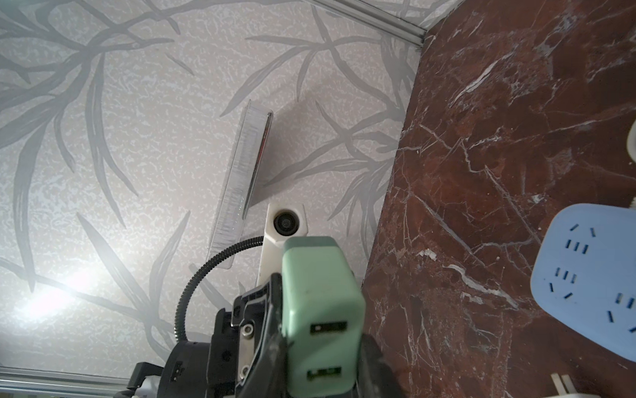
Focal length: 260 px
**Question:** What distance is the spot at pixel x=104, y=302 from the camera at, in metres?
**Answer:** 0.636

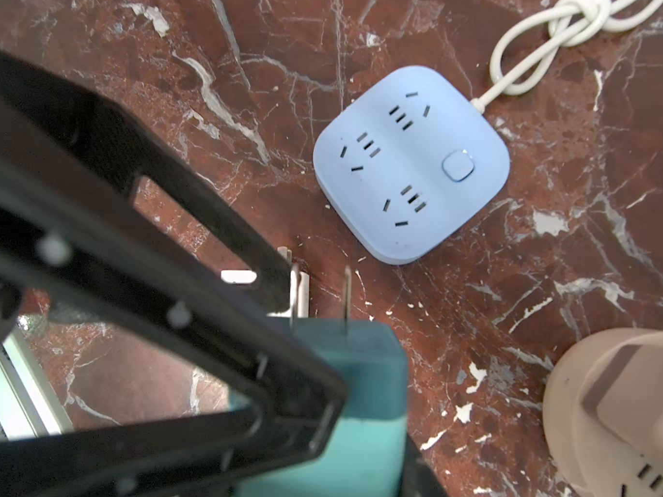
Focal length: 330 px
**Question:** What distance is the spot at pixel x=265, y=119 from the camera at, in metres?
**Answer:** 0.251

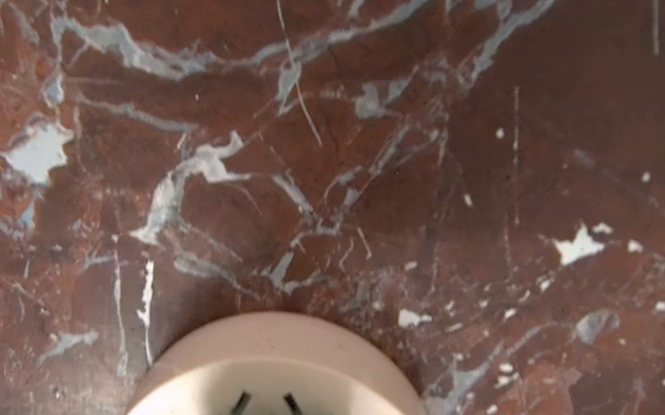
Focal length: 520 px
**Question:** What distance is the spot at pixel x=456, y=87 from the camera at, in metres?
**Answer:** 0.147

